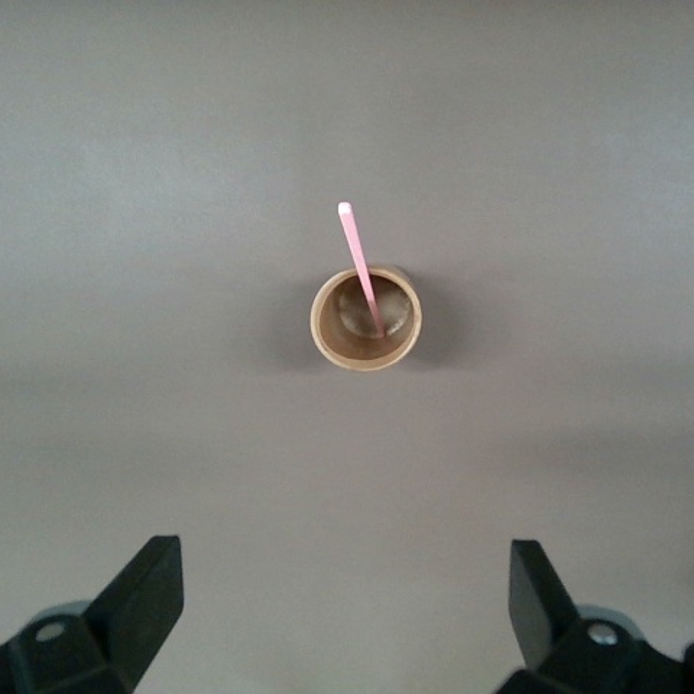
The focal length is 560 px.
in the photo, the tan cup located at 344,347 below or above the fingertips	above
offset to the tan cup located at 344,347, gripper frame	0.8 inches left, 1.1 inches up, 11.6 inches forward
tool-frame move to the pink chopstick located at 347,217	0.5 inches left, 4.6 inches up, 7.3 inches forward
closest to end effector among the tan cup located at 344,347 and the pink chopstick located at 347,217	pink chopstick
